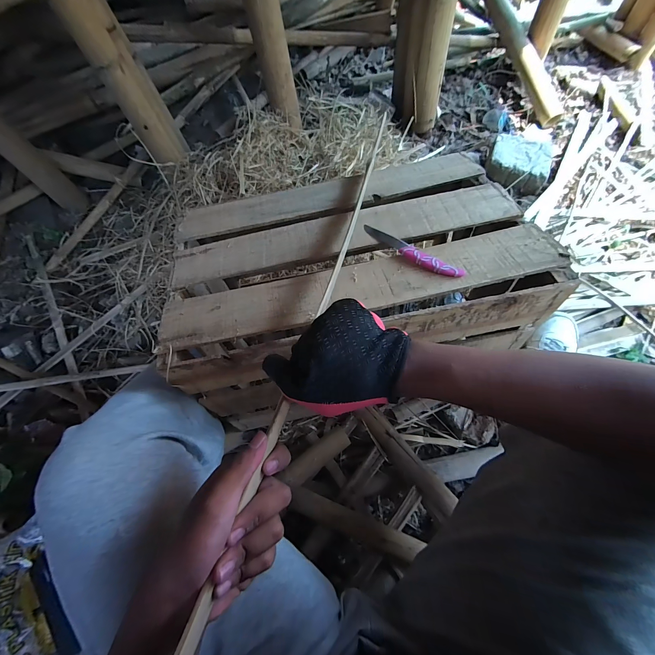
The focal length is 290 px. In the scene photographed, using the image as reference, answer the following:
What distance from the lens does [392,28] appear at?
1081mm

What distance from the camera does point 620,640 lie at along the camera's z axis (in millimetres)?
228

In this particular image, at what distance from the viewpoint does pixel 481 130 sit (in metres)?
1.184

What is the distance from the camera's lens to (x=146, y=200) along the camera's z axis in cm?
107.0

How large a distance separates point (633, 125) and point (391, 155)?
89.8 cm

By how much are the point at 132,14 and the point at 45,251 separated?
1.178 metres

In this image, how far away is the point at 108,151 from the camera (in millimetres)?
1237

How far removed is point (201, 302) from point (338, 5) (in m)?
1.583

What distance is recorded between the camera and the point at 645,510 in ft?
0.728

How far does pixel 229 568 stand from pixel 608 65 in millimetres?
2122

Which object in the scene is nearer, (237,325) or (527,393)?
(527,393)

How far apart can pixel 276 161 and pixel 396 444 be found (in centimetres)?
93.5

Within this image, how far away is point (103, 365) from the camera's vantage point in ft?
2.762

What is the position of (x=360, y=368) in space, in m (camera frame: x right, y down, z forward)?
(0.027, 0.035, 0.244)

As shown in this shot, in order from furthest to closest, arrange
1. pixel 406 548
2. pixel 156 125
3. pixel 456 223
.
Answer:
pixel 156 125
pixel 406 548
pixel 456 223

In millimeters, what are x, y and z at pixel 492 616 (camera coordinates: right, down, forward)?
(160, 280, 282)

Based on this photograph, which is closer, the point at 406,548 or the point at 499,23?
the point at 406,548

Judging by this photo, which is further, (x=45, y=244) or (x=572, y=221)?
(x=45, y=244)

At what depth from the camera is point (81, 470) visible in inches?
10.78

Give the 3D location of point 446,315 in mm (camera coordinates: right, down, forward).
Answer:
(168, -17, 412)

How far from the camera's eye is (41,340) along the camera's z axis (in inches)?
35.05

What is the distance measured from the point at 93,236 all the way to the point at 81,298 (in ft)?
0.925

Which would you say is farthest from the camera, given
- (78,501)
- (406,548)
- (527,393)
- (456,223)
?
(406,548)
